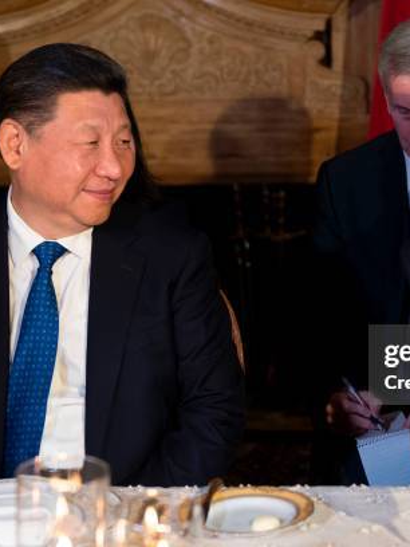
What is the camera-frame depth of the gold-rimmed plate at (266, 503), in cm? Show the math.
Edges: (208, 510), (314, 510)
Physical size across the line of sight ≈ 11.9 cm
Apparent size = 314 − 208 = 106 px
Focal length ≈ 2020 px
Depth = focal length × physical size / apparent size = 2020 × 11.9 / 106 = 226.8 cm
